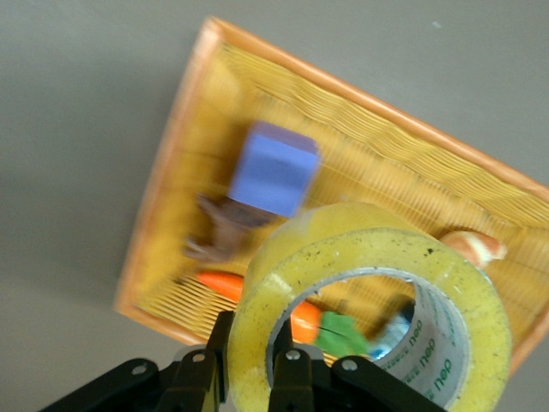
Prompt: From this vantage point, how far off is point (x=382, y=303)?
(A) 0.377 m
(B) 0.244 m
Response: (A)

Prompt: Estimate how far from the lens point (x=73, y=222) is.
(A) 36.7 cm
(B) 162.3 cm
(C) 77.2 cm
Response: (A)

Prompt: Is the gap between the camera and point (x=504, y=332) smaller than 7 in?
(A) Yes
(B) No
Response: (A)

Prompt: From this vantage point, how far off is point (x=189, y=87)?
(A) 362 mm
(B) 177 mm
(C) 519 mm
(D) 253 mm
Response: (D)

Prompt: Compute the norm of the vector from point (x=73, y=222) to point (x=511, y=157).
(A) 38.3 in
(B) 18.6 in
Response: (B)

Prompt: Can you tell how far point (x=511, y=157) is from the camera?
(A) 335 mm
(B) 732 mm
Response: (A)

